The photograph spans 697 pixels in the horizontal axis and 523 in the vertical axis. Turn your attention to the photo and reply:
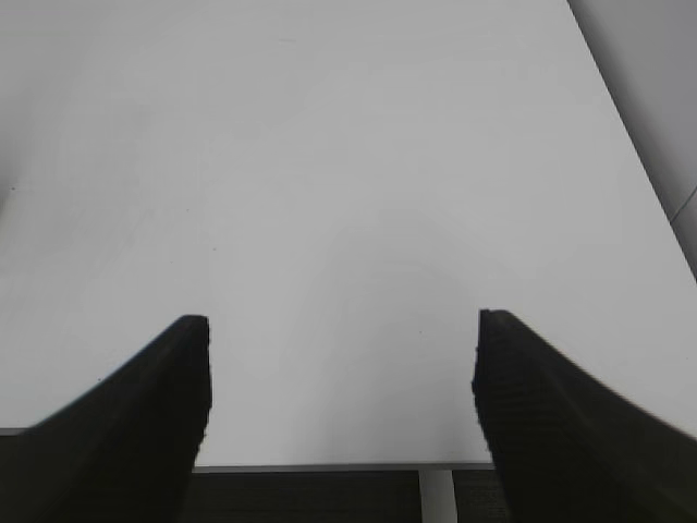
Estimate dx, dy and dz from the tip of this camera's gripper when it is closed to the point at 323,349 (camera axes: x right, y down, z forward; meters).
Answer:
(-0.018, 0.050, 0.253)

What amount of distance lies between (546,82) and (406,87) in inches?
5.60

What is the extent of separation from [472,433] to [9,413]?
0.297 metres

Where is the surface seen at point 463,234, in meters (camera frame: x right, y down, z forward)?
(0.091, -0.005, 0.433)

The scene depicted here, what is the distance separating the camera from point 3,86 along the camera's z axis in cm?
53.2

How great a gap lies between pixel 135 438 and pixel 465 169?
42.7 cm

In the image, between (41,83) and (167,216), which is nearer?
(167,216)

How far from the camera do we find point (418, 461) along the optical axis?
33.3 cm

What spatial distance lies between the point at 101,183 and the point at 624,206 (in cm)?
44.3

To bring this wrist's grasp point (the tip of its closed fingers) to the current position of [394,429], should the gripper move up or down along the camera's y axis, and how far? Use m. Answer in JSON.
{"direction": "down", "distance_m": 0.095}

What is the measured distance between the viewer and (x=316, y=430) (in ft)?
1.120

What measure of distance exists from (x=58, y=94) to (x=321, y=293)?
0.345 m

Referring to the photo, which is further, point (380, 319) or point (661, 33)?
point (661, 33)

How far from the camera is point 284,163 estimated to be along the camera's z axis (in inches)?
18.74

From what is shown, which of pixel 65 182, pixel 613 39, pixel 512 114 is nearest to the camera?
pixel 65 182

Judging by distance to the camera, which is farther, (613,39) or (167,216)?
(613,39)

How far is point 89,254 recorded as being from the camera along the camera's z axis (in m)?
0.417

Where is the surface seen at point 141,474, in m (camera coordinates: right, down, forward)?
(-0.032, 0.036, 0.083)

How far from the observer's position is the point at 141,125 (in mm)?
502

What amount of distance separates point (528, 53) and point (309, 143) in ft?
0.869

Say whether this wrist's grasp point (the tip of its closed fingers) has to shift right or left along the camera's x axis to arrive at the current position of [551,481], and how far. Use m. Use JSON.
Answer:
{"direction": "right", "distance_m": 0.032}

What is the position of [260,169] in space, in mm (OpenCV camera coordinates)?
(-80, -64, 472)

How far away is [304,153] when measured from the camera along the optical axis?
0.484 m

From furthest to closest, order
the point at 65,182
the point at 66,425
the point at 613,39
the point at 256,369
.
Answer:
the point at 613,39 > the point at 65,182 > the point at 256,369 > the point at 66,425

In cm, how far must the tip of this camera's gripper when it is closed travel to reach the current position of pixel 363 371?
25.2

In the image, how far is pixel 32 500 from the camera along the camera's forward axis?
0.193 feet

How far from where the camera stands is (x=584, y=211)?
1.470 feet
